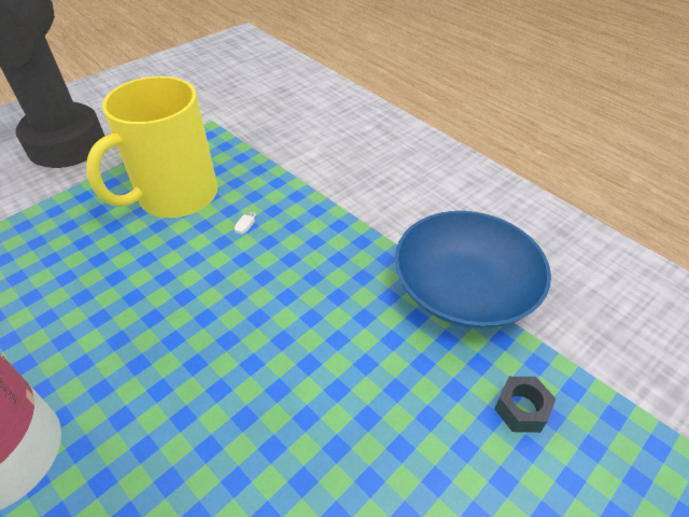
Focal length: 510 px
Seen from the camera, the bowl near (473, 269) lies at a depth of 43.1 centimeters.
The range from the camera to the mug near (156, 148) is 42.4 centimeters.
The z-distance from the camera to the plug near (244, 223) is 46.8 centimeters.
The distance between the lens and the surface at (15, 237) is 46.3 centimeters.
